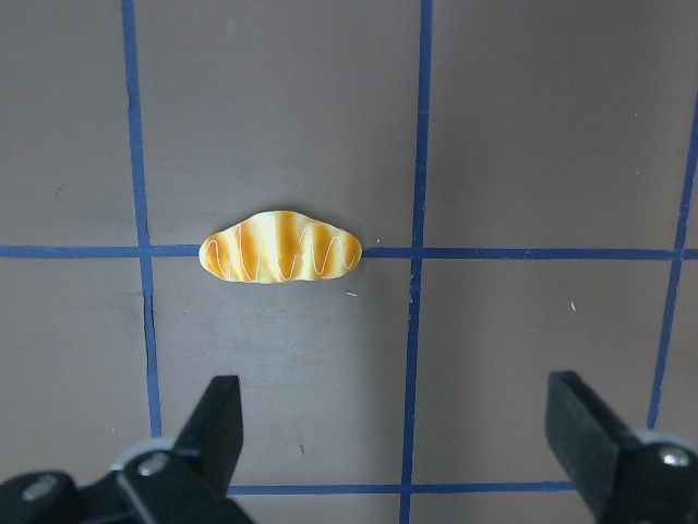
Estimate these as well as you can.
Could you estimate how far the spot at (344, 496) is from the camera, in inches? The camera is 20.6 in from the spot at (344, 496).
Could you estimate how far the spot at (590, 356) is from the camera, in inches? The camera is 19.6 in from the spot at (590, 356).
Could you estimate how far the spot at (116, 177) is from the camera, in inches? The camera is 17.3 in from the spot at (116, 177).
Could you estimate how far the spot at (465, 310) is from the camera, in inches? The camera is 18.9 in from the spot at (465, 310).
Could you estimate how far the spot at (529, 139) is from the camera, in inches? The camera is 17.5 in from the spot at (529, 139).
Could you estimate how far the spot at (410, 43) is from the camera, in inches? The camera is 16.6 in from the spot at (410, 43).
